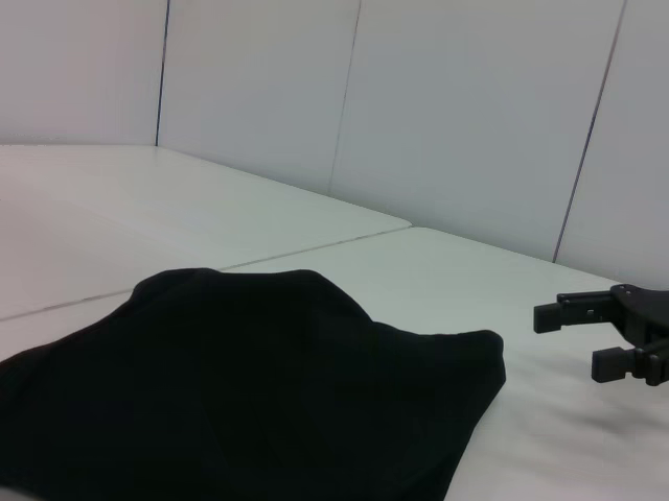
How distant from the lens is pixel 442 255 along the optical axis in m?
0.777

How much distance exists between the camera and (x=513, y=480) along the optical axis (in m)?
0.342

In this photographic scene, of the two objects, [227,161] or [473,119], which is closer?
[473,119]

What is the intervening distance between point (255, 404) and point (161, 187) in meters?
0.570

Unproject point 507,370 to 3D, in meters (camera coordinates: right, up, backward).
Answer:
(0.135, -0.087, -0.478)

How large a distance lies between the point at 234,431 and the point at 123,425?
0.055 m

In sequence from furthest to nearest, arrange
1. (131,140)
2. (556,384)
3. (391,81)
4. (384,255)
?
(131,140) → (391,81) → (384,255) → (556,384)

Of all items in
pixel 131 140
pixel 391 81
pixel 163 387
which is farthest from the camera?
pixel 131 140

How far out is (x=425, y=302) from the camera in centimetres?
59.9

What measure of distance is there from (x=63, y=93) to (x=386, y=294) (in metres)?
0.668

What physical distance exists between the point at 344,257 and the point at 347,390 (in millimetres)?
325

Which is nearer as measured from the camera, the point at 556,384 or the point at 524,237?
the point at 556,384

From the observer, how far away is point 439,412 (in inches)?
15.18

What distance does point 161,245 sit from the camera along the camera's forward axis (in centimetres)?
62.9

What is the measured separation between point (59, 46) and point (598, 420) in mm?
893

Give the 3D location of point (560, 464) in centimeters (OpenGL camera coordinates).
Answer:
(13.2, -12.0, -36.4)

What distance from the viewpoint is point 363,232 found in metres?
0.825

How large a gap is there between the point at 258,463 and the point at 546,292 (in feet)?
1.547

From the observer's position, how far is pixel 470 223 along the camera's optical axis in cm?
89.1

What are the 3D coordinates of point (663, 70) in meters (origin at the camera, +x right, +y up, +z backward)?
(0.387, 0.212, -0.741)

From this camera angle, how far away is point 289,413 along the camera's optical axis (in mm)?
355

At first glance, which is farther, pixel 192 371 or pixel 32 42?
pixel 32 42

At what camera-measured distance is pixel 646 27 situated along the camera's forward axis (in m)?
0.742
